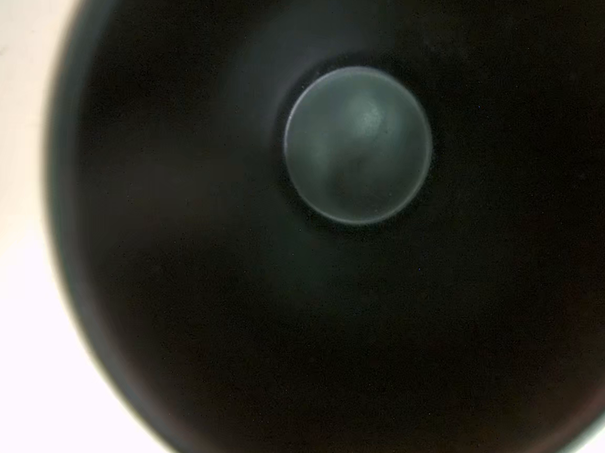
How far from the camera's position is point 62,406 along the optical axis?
181mm

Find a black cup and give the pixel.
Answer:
(365, 152)

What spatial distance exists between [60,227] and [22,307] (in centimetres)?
13.6

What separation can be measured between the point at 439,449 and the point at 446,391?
10 millimetres

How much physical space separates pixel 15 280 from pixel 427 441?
16.7 cm

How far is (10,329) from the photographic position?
6.79 inches

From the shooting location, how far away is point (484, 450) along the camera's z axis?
0.196 ft

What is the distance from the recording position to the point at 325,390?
8.0 cm

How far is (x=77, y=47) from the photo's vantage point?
2.21 inches

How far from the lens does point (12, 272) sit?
0.543 ft

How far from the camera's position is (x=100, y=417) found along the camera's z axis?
18.2 cm

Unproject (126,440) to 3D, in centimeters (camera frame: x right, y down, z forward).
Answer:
(-7.4, 8.7, 18.4)

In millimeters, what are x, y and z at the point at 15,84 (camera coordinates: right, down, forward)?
(-100, -49, 145)

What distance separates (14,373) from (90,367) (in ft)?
0.095

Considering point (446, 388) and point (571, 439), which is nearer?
point (571, 439)

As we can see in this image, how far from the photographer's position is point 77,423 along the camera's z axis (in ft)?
0.600

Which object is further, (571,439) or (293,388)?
(293,388)
